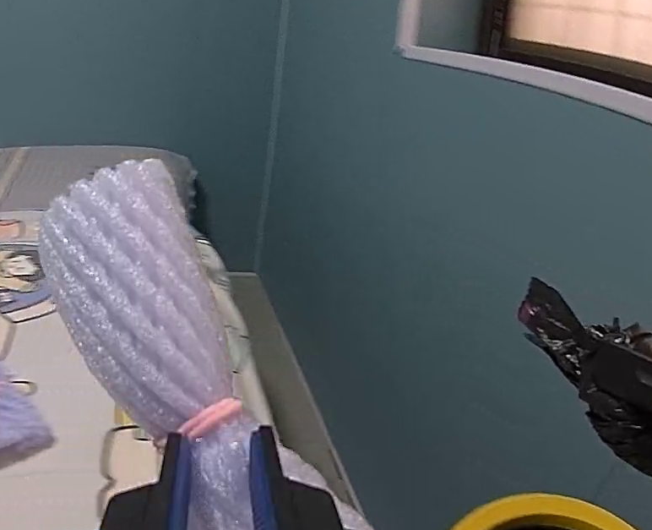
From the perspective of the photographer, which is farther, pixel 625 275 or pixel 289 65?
pixel 289 65

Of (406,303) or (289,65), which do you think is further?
(289,65)

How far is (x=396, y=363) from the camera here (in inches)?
36.18

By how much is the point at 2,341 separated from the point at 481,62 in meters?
0.71

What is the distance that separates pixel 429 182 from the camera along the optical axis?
2.723ft

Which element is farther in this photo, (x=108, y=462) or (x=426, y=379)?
(x=426, y=379)

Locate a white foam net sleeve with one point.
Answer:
[132,297]

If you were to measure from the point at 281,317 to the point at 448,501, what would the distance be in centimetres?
95.0

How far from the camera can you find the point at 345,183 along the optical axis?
3.782 feet

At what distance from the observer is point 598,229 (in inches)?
19.80

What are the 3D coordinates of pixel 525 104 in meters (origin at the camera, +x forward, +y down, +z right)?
(0.604, -0.204, 0.259)

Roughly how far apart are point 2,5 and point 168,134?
2.317 feet

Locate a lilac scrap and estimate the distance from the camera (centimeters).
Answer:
[9,415], 35.3 centimeters

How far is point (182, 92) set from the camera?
1.55 metres

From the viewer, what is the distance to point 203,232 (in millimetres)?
1777

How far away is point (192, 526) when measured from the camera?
10.6 cm

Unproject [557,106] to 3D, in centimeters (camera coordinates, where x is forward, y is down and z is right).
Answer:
(55.1, -18.7, 27.9)

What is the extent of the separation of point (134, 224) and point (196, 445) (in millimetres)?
58

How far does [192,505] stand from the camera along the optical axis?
108 mm
